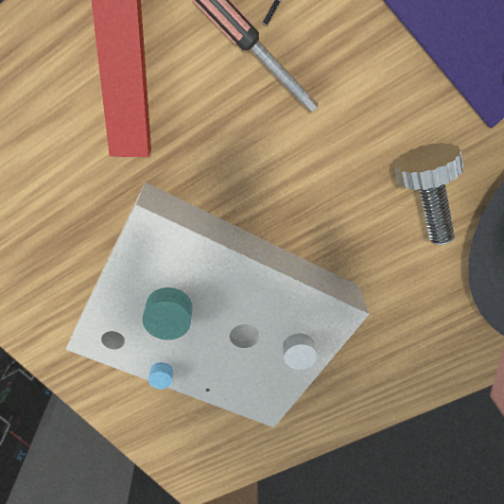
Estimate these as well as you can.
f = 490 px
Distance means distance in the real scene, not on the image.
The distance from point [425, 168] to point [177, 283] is 20.9 cm.
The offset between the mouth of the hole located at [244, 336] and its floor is 0.9 cm.
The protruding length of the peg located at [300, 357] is 1.5 cm.
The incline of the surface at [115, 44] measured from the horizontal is 0°.
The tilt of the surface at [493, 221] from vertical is 70°.
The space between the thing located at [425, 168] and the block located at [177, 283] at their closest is 7.5 cm.
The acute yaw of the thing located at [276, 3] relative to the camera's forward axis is 35°.
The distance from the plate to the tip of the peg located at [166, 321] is 2.0 cm.
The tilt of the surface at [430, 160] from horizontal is 90°.
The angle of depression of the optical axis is 60°.
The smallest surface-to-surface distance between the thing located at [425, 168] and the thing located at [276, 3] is 14.0 cm.
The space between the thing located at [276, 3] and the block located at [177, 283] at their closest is 14.9 cm.
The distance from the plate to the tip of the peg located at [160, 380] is 1.2 cm.
